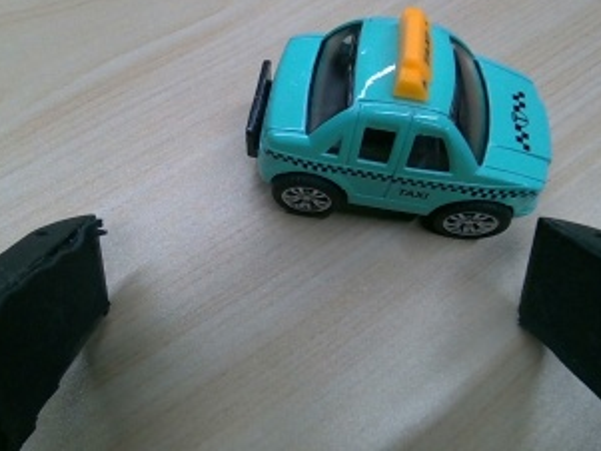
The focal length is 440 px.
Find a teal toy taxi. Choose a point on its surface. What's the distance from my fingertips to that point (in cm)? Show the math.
Where the fingertips would meet: at (310, 240), depth ≈ 11.4 cm
Teal toy taxi: at (404, 122), depth ≈ 8.5 cm
Forward = object depth - fingertip depth = 8.5 - 11.4 = -2.9 cm
Right of the fingertips ≈ 1.6 cm
Down from the fingertips ≈ -2.5 cm
Distance = √(forward² + right² + down²) = √((-2.9)² + 1.6² + (-2.5)²) = 4.1 cm
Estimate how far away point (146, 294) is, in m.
0.10
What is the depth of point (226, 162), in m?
0.12
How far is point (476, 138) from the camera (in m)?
0.09
